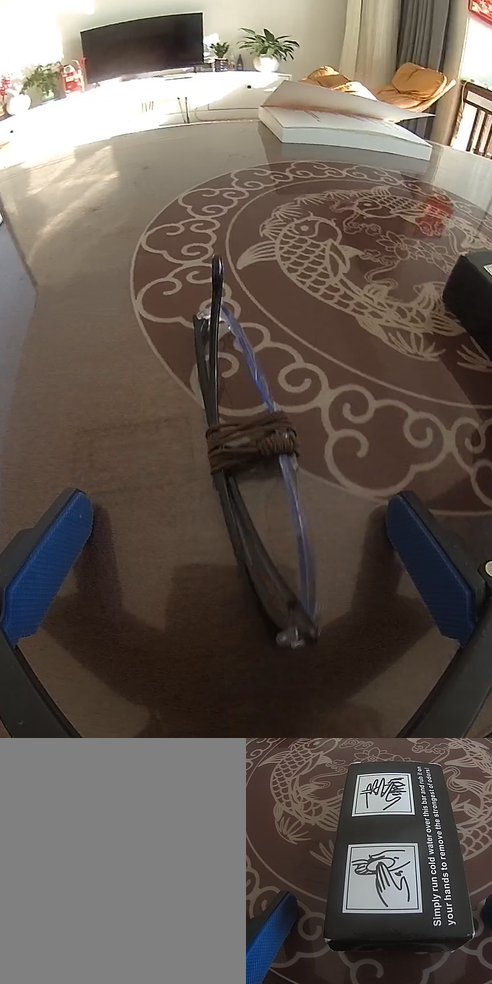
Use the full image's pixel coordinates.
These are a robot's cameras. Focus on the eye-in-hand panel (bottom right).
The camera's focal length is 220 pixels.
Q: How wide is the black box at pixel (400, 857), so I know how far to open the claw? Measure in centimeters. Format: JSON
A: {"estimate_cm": 5.4}
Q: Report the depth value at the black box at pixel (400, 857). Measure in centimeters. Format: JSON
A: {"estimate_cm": 9.0}
